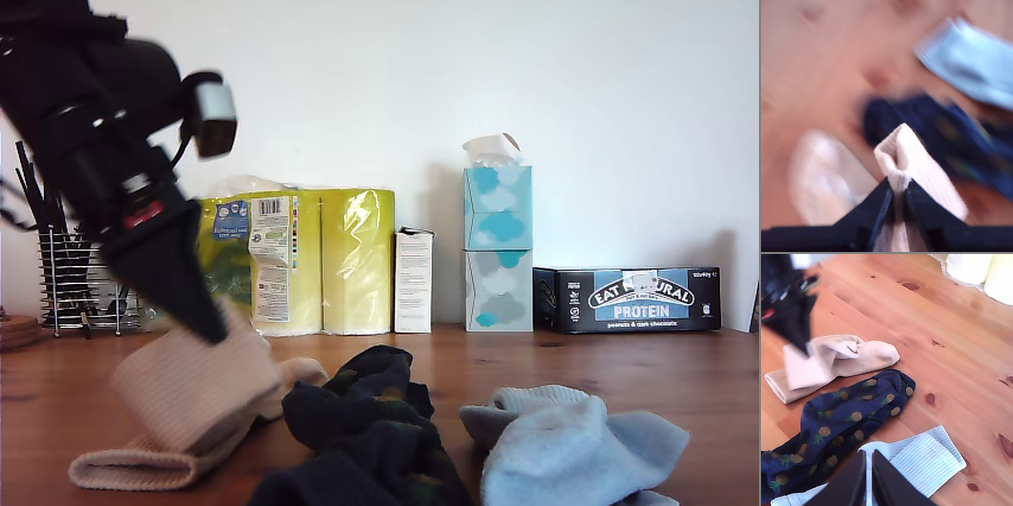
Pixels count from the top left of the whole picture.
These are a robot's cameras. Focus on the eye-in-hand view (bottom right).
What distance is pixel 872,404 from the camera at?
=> ~0.432 meters
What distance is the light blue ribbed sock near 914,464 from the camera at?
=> ~0.402 meters
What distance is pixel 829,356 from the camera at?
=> ~0.494 meters
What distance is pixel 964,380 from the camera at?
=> ~0.534 meters
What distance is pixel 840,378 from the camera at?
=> ~0.512 meters
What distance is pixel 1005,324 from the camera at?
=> ~0.648 meters
